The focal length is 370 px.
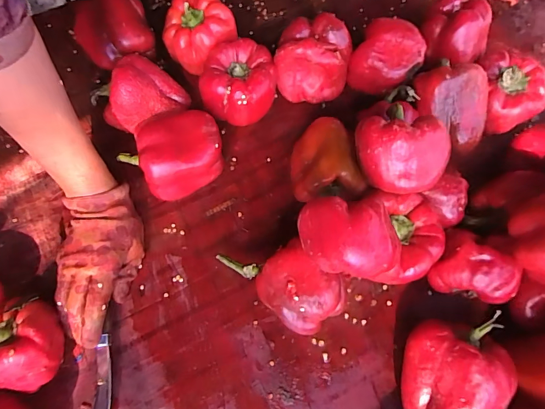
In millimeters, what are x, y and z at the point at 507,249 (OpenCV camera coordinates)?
(212, 41, 356)

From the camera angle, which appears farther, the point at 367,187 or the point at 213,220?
the point at 213,220

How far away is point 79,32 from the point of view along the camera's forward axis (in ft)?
1.410

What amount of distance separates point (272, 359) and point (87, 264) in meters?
0.208

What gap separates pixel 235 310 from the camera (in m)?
0.389

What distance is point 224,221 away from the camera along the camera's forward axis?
1.381 feet

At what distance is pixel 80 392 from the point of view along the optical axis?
1.144ft

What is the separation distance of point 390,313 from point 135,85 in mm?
364

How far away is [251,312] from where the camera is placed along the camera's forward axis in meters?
0.389

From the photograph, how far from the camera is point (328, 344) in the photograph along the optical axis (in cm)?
38.4

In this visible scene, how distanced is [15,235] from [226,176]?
25.1 cm

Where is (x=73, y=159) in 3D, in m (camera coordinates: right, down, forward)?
(-0.189, -0.042, 0.335)

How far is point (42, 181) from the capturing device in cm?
42.3

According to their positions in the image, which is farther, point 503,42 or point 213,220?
point 503,42

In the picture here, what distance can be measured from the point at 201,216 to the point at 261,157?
0.104 meters

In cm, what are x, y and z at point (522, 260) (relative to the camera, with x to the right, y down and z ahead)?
(21.2, 4.8, 33.6)

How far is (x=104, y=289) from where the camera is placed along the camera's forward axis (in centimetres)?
34.1

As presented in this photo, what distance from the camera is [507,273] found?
0.348 m

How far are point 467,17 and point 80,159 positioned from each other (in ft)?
1.453

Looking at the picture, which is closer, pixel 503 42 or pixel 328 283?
pixel 328 283

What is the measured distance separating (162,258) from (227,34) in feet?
0.884

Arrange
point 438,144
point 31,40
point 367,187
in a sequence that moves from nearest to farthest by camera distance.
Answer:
point 31,40 < point 438,144 < point 367,187

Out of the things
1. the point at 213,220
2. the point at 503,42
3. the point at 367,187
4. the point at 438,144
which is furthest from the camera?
the point at 503,42
